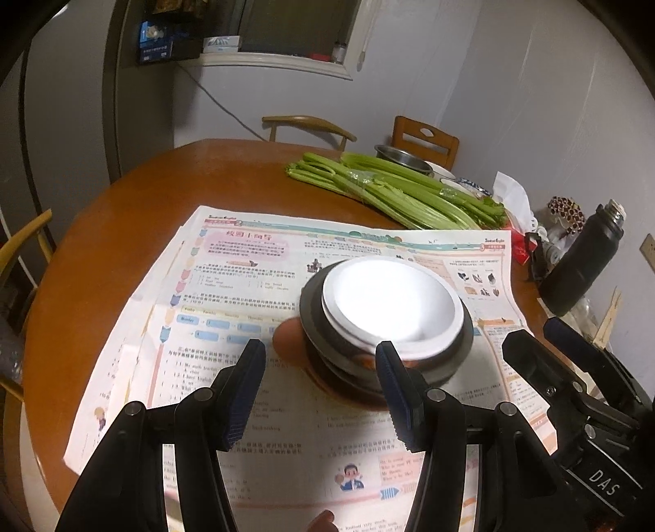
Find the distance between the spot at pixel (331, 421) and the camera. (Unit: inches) 7.3 in
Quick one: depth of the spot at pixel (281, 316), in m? 0.248 m
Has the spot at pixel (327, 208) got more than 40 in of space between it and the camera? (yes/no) No
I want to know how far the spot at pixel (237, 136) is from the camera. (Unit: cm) 115.7 cm
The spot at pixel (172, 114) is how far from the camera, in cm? 93.4 cm
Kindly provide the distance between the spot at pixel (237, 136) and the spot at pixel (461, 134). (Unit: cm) 124.6 cm
